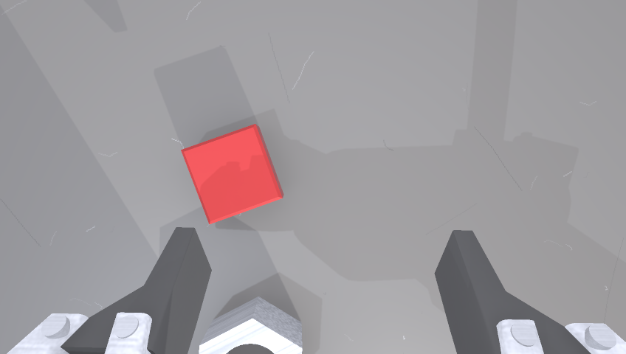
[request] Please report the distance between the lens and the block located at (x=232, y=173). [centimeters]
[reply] Around 12.7 cm
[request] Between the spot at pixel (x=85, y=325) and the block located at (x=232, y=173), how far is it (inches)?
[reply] Around 2.6 in
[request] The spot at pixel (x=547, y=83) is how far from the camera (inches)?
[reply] Around 5.8 in
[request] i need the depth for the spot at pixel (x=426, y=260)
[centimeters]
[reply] Around 14.8 cm
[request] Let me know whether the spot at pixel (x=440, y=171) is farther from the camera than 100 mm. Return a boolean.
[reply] True
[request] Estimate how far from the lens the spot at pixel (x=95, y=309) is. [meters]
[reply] Around 0.143 m
